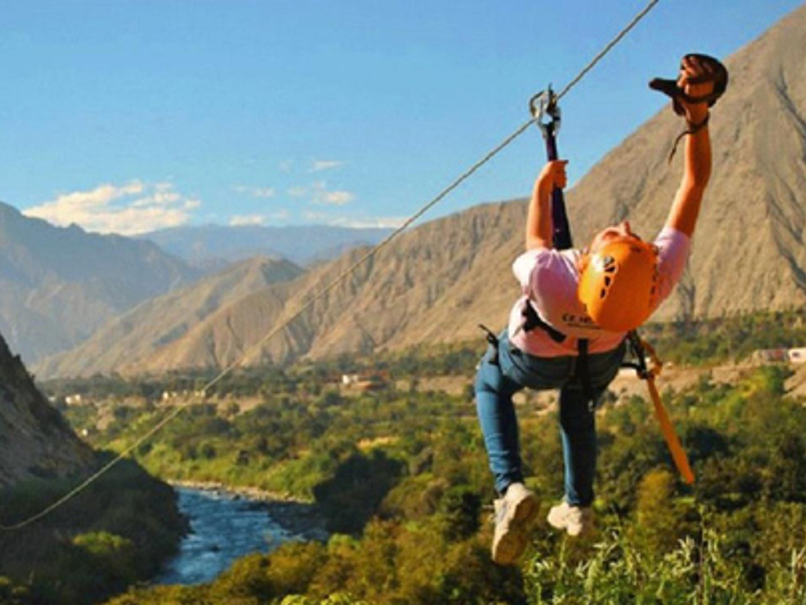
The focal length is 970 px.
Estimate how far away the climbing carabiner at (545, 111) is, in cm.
469.9
